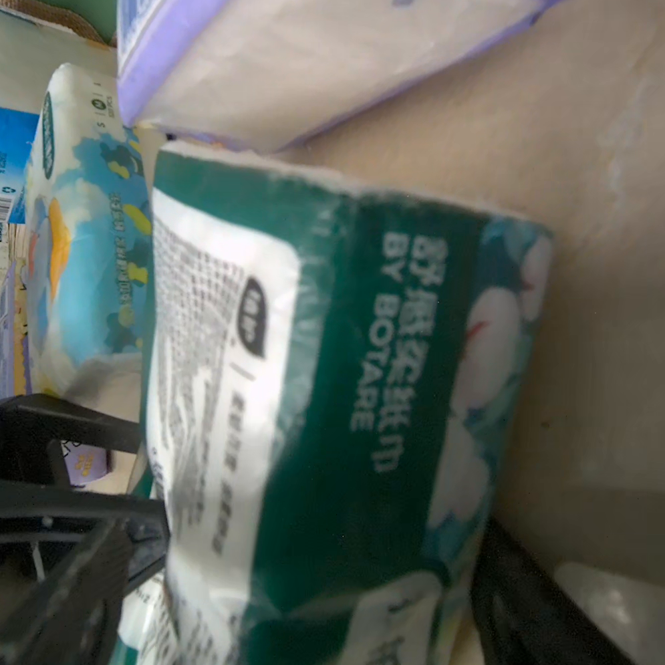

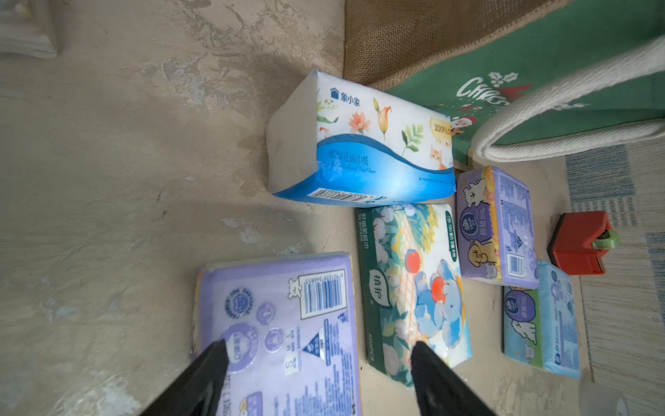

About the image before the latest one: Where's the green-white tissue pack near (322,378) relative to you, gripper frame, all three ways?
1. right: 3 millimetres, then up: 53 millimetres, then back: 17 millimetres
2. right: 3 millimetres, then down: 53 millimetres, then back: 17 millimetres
1
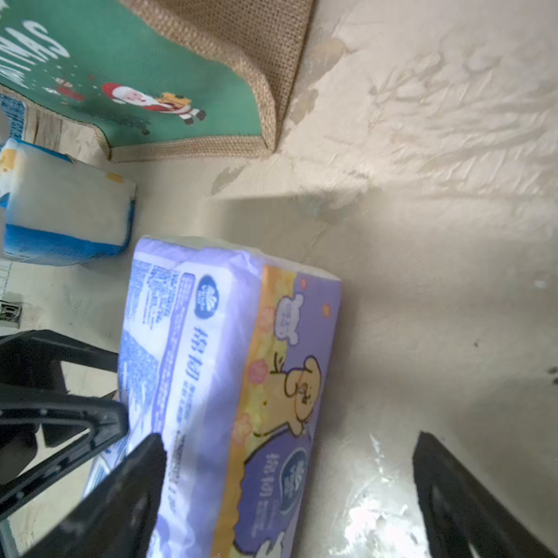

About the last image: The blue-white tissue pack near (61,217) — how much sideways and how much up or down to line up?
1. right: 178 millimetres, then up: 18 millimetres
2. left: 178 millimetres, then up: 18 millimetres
2
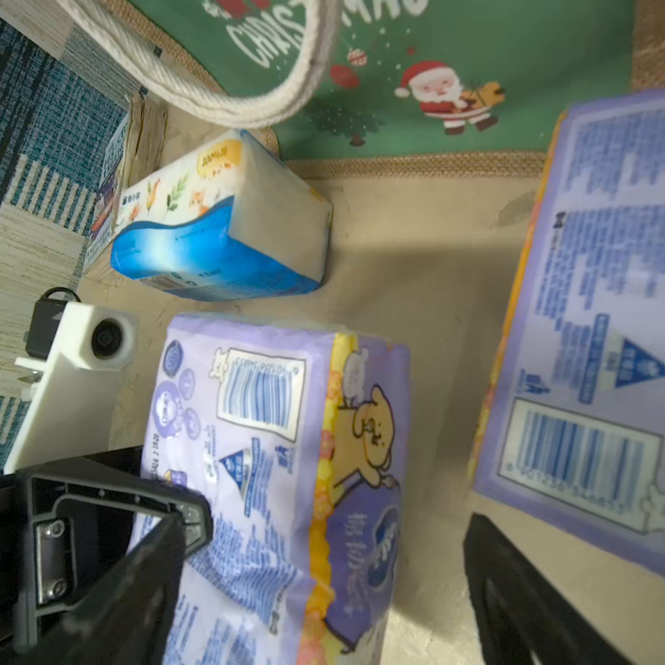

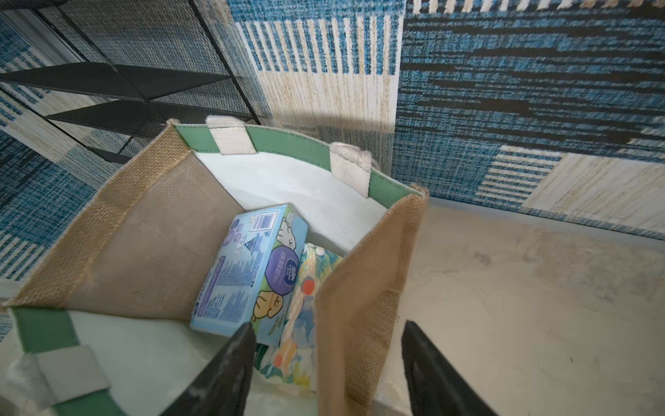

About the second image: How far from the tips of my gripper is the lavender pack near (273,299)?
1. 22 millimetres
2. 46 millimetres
2
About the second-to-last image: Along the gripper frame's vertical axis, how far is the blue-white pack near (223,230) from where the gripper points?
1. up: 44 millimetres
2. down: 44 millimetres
1
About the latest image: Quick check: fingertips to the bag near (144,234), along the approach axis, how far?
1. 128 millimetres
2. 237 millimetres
1
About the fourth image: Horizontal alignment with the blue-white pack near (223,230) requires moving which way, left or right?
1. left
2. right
1
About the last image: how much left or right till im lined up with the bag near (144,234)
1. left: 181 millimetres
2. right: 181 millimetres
1
